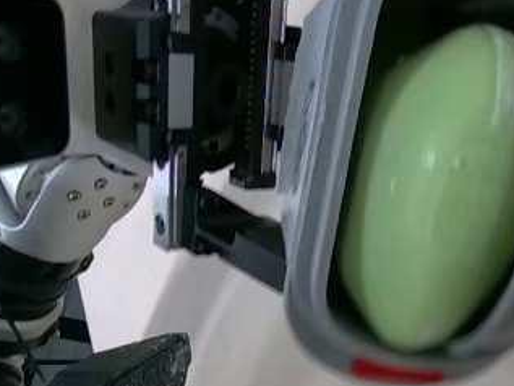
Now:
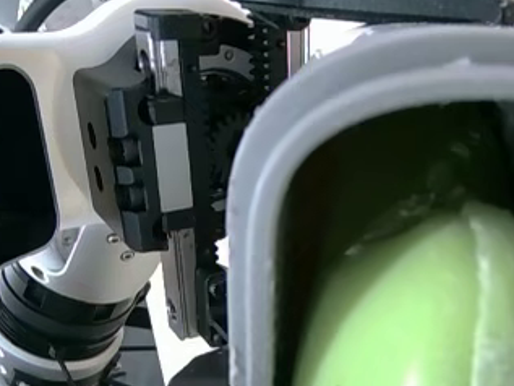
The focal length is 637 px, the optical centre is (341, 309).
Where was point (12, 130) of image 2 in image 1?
[39, 50]
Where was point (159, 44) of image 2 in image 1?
out of view
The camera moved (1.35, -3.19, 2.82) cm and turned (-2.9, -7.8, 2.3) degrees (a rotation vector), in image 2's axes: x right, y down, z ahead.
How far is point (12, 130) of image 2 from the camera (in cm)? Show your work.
Same point in image 1: (39, 50)
Lens distortion: small
Without the rotation = (39, 50) rotated by (2.9, 7.8, -2.3) degrees = (124, 37)
Shift in x = 124 - 12 = 112 px
Pixels from centre = 124 - 341 = -217 px
Depth = (focal length * move right - pixels from centre * move ahead) / shift = (637 * 1.35 - (-217) * 2.82) / 112 = (859.95 - (-611.94)) / 112 = 1471.89 / 112 = 13.1 cm
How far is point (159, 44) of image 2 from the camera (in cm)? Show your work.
Same point in image 1: out of view, so can't triangulate
Depth by eye ~ 12.3 cm
